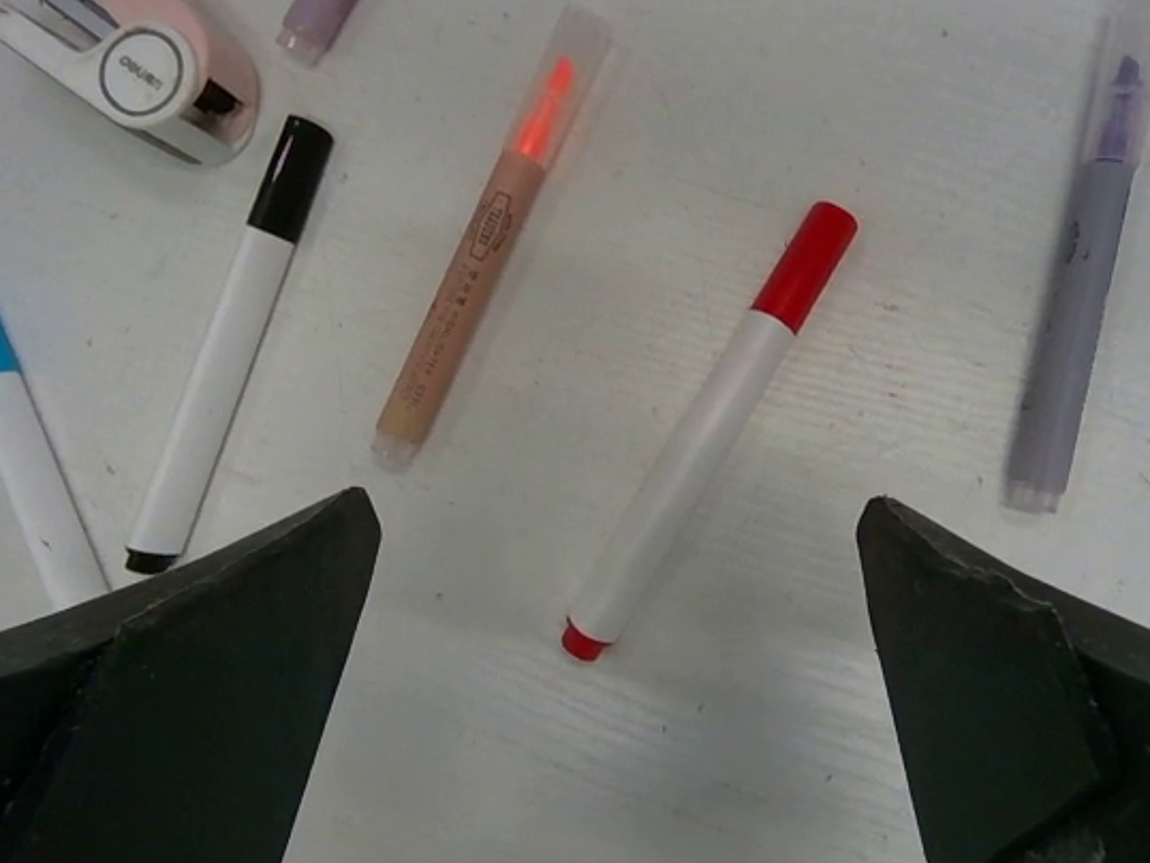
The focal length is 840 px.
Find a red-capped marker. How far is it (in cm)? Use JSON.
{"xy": [704, 436], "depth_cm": 20.0}
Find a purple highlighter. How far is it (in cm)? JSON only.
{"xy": [1078, 253], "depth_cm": 18.9}
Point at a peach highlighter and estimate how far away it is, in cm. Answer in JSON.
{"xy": [490, 244], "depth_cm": 20.2}
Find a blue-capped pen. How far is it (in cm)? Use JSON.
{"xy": [13, 436], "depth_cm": 21.7}
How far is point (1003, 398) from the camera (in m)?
0.198
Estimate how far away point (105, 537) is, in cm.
22.1
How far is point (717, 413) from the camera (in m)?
0.200
